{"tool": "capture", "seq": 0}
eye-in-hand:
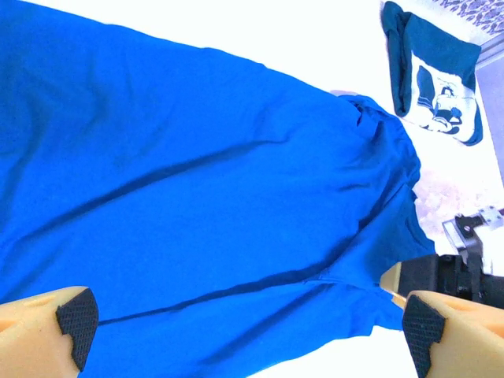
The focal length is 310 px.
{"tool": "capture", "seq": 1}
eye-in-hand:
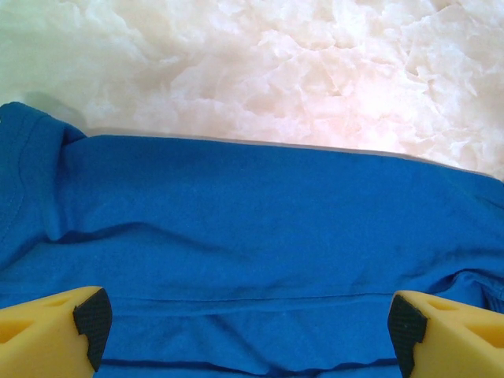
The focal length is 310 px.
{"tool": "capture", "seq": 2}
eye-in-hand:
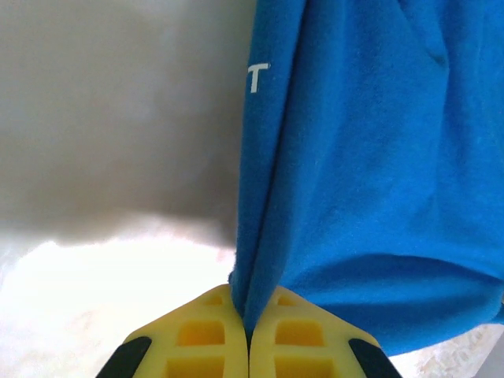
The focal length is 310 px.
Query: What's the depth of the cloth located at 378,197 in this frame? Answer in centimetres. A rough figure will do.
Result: 14
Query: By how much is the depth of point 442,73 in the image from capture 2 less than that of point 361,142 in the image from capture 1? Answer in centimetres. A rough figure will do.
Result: 13
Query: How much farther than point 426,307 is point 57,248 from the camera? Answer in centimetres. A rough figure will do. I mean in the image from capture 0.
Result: 16
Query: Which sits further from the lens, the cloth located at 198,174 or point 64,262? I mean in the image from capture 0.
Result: cloth located at 198,174
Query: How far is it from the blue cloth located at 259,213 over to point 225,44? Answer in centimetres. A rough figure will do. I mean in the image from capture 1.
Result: 14
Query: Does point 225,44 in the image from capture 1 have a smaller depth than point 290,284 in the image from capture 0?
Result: yes
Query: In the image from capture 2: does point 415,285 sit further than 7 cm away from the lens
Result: yes
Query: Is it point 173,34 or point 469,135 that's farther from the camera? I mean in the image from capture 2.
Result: point 469,135
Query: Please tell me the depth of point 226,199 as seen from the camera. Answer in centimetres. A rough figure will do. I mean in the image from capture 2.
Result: 12
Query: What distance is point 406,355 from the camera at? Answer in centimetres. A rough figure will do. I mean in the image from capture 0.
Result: 40
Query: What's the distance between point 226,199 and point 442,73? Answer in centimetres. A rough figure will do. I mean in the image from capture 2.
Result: 11
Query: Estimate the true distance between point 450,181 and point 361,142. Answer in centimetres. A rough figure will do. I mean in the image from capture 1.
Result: 9
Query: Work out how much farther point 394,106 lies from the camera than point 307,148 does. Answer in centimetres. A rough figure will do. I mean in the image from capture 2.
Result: 3
